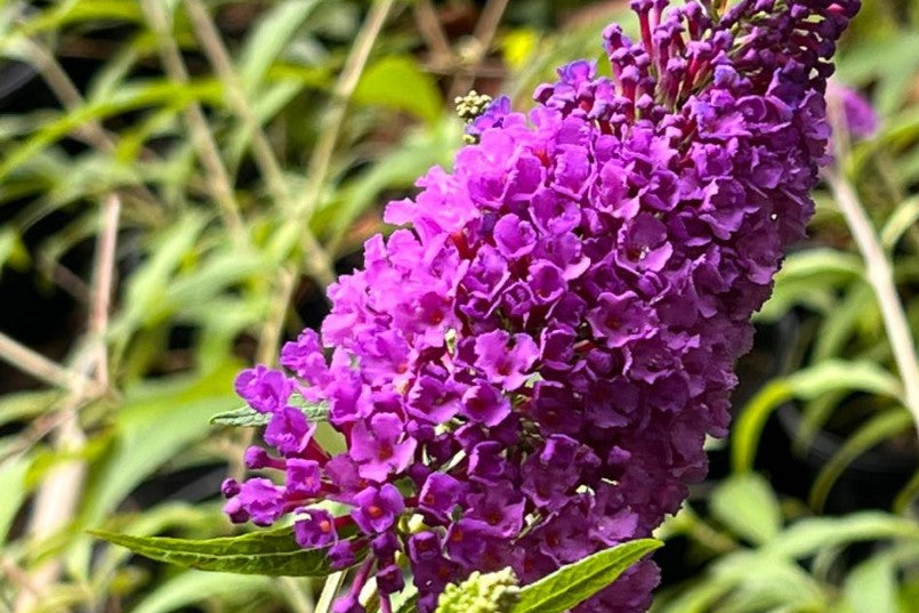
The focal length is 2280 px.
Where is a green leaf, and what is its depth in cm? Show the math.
Position in the image: (231, 551)
Edge pixels: (95, 535), (327, 561)
Apparent size = √((327 - 95)² + (561 - 535)²) = 233 px
Physical size ≈ 3.6 cm
Distance = focal length × physical size / apparent size = 2280 × 3.6 / 233 = 35.2 cm
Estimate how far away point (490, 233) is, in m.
0.36
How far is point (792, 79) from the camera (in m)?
0.37
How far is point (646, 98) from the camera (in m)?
0.37
